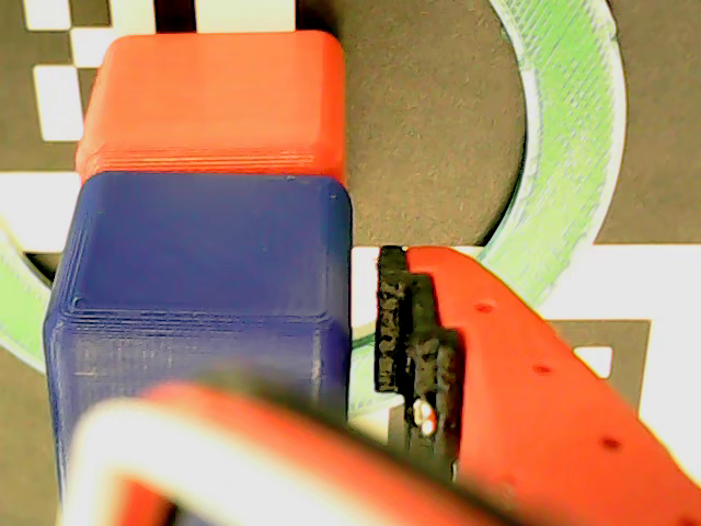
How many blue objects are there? There is one blue object.
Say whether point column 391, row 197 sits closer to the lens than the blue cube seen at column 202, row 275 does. No.
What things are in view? Red cube, blue cube, green ring, gripper jaws, black-and-white patterned surface
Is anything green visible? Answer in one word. Yes
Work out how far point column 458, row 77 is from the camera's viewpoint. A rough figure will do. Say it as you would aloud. Eight centimetres.
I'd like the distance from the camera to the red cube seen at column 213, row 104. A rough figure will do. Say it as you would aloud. Seven centimetres.
